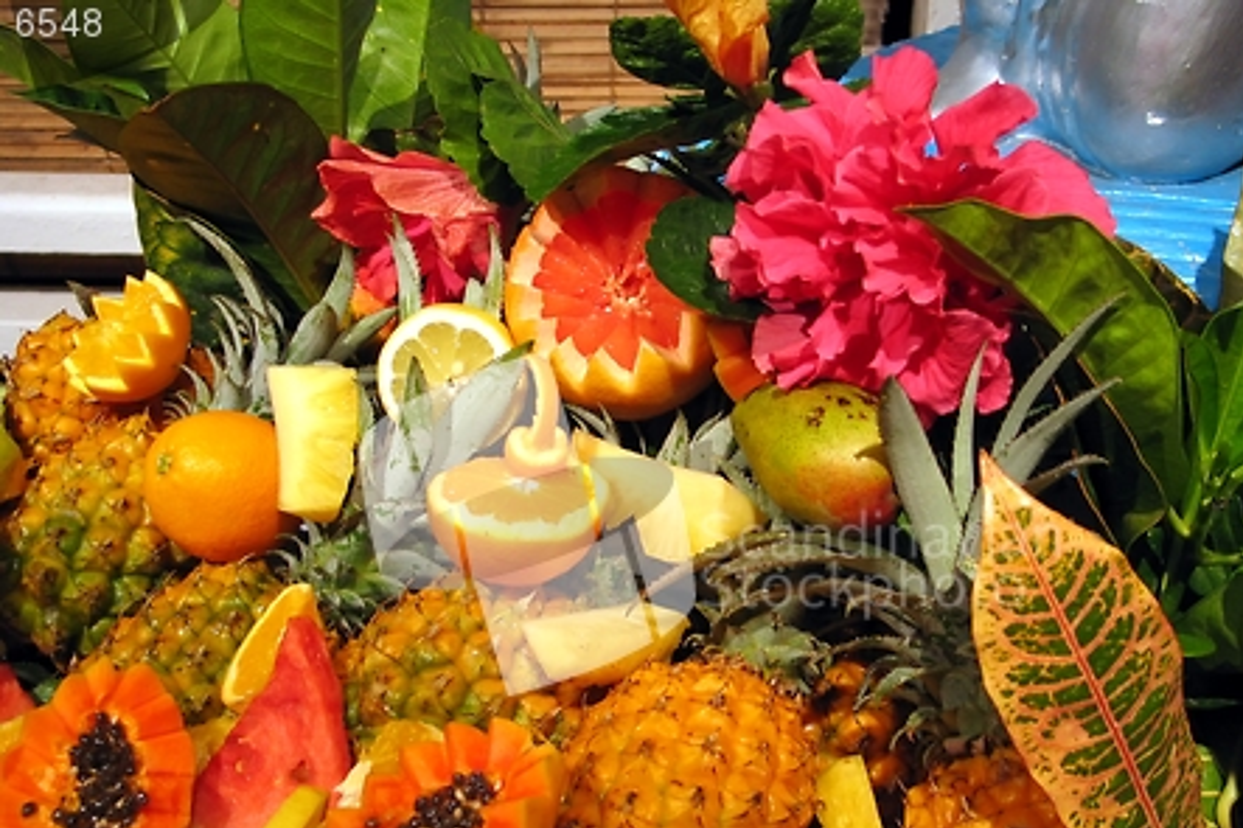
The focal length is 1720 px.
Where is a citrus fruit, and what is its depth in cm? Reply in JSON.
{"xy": [607, 296], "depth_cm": 82.0}
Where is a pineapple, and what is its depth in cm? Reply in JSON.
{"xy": [686, 809], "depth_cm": 67.2}
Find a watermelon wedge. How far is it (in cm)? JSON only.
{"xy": [276, 745], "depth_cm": 71.9}
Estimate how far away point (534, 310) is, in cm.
81.9
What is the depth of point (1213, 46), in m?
0.930
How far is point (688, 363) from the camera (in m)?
0.807
